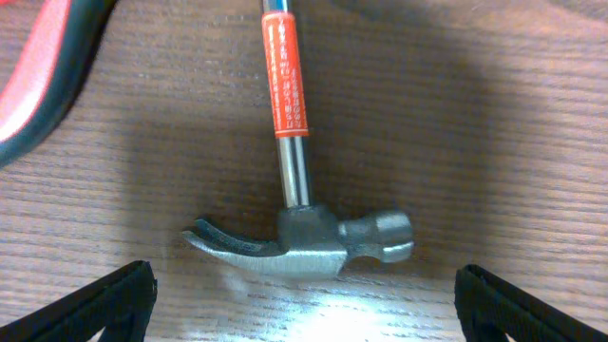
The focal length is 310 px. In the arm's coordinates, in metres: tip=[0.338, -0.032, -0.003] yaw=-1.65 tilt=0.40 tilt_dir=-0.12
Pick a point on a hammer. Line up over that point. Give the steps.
Hammer: at (321, 241)
Where the gripper would land: (303, 280)
Offset right in the image ≈ 0.005 m
Offset up in the image ≈ 0.013 m
Image right, in the arm's axes = (cos(yaw), sin(yaw)) = (cos(-1.65), sin(-1.65)) = (-0.079, -0.997)
Image up, in the arm's axes = (-sin(yaw), cos(yaw)) = (0.997, -0.079)
Move = offset right × image right + offset up × image up = 0.005 × (-0.079, -0.997) + 0.013 × (0.997, -0.079) = (0.013, -0.006) m
Target = tip + move = (0.338, -0.032) + (0.013, -0.006) = (0.351, -0.038) m
Length of the move = √(0.013² + (-0.006)²) = 0.014 m
Lined up before the move (within 0.02 m)? 0.014 < 0.02, so yes
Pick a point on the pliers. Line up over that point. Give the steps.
Pliers: at (47, 79)
Where the gripper would land: (303, 280)
Offset right in the image ≈ -0.076 m
Offset up in the image ≈ 0.060 m
Image right, in the arm's axes = (cos(yaw), sin(yaw)) = (cos(-1.65), sin(-1.65)) = (-0.079, -0.997)
Image up, in the arm's axes = (-sin(yaw), cos(yaw)) = (0.997, -0.079)
Move = offset right × image right + offset up × image up = -0.076 × (-0.079, -0.997) + 0.060 × (0.997, -0.079) = (0.066, 0.071) m
Target = tip + move = (0.338, -0.032) + (0.066, 0.071) = (0.404, 0.039) m
Length of the move = √(0.066² + 0.071²) = 0.097 m
Lined up before the move (within 0.02 m)? 0.097 ≥ 0.02, so no
